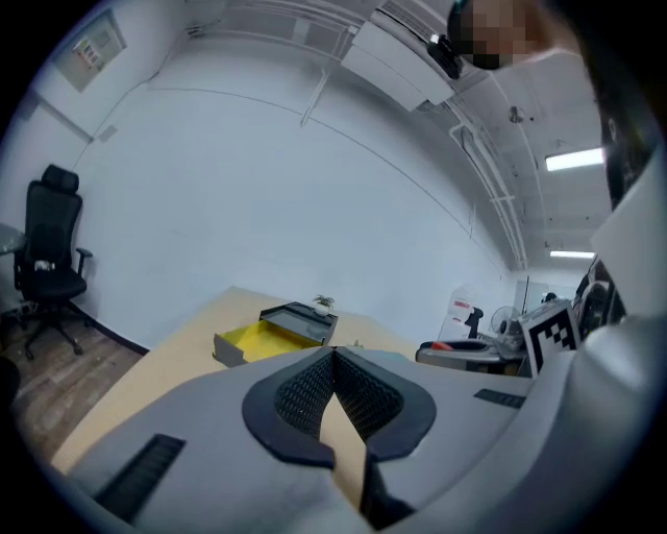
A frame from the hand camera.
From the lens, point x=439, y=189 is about 1.598 m away.
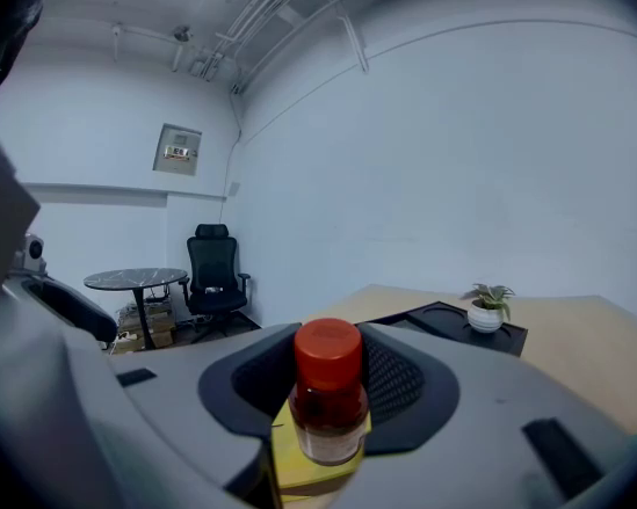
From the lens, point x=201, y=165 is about 1.698 m away.
